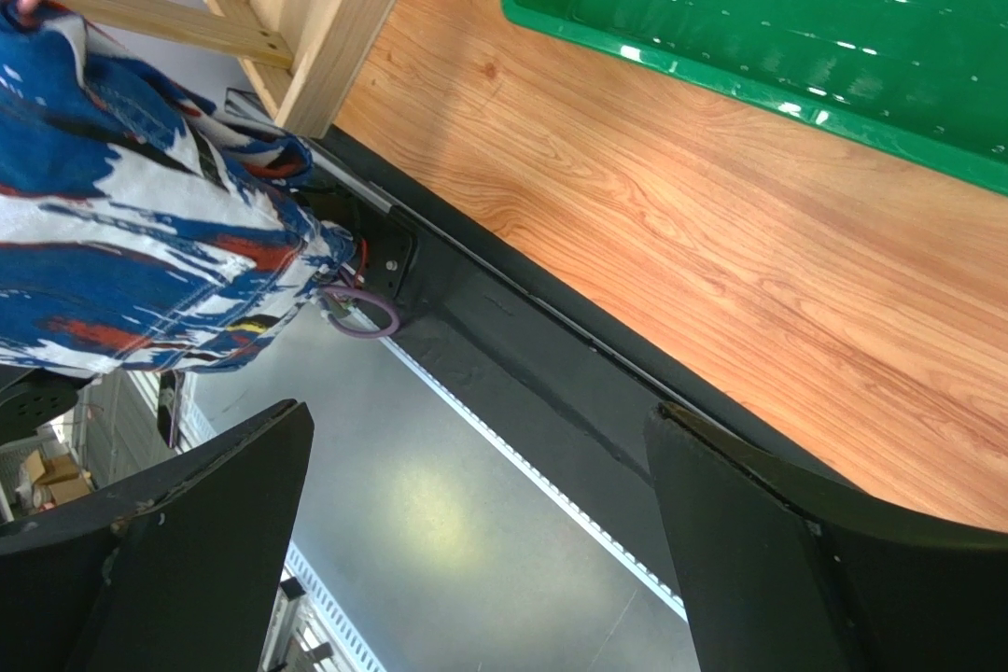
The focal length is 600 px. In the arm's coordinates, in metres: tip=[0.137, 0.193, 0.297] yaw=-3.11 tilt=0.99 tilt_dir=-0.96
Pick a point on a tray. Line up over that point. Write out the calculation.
Tray: at (942, 77)
Spot straight below the gripper: (786, 320)
Offset right in the image ~ 0.070 m
Offset up in the image ~ 0.129 m
Image right, in the arm's axes = (cos(yaw), sin(yaw)) = (cos(-3.11), sin(-3.11)) = (-1.000, -0.032)
Image up, in the arm's axes = (-sin(yaw), cos(yaw)) = (0.032, -1.000)
Move = offset right * image right + offset up * image up = 0.070 * (-1.000, -0.032) + 0.129 * (0.032, -1.000) = (-0.066, -0.131) m
New position = tip + move = (0.137, 0.193) + (-0.066, -0.131) = (0.071, 0.062) m
Distance to move = sqrt((-0.066)**2 + (-0.131)**2) = 0.147 m
Lined up before moving (within 0.02 m)? 0.147 >= 0.02, so no
